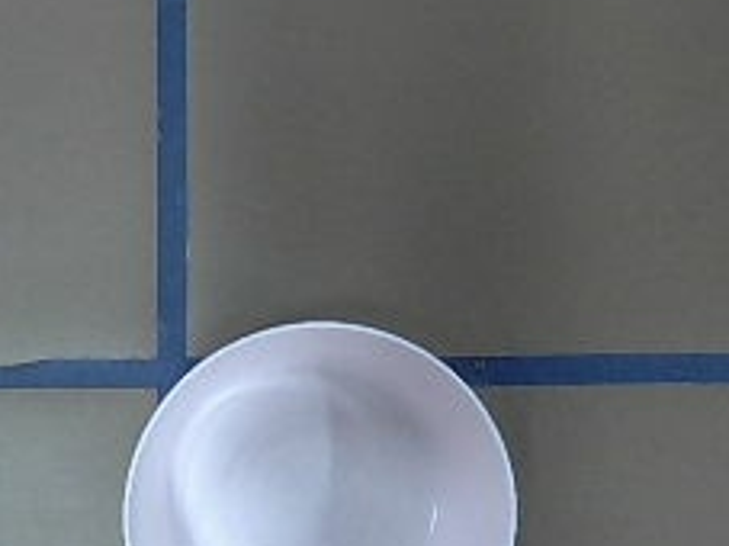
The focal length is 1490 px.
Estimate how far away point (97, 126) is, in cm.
48.4
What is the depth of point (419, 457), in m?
0.481
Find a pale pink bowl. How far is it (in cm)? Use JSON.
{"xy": [322, 509], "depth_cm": 49.1}
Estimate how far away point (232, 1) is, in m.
0.480
